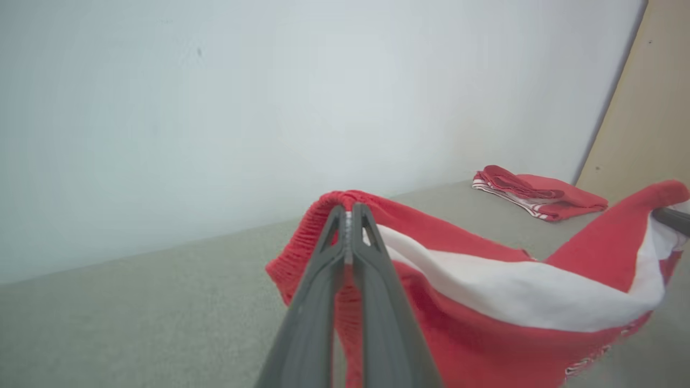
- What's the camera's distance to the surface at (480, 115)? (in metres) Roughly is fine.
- 0.73 m
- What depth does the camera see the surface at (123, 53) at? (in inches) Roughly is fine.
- 14 in
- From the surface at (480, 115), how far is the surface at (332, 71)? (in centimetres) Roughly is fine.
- 46 cm
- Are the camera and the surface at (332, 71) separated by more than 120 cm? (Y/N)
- N
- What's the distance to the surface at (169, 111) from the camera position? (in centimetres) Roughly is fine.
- 41 cm
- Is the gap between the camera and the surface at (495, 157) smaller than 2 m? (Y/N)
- Y
